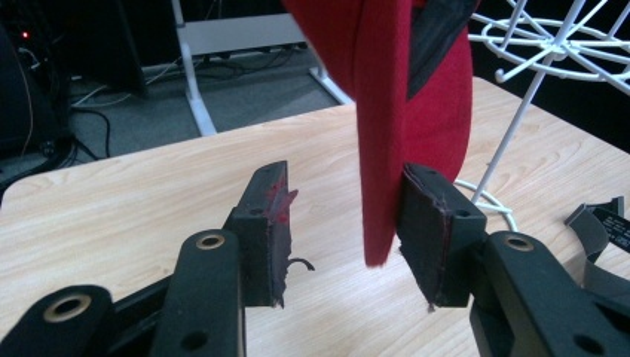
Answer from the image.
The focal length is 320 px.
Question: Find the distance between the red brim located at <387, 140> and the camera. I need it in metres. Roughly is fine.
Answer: 0.1m.

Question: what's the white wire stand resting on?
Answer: The white wire stand is on the light wood tabletop.

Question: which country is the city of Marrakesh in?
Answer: Marrakesh is in Morocco.

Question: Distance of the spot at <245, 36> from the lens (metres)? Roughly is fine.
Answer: 1.6m.

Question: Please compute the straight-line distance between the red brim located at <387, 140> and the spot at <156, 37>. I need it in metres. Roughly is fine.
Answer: 2.1m.

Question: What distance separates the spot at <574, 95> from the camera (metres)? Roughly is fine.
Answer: 0.8m.

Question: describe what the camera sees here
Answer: A black two-jaw gripper reaches toward a red fabric item with a black strip, above a light wood table with a white wire stand on it.

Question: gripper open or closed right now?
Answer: It's open.

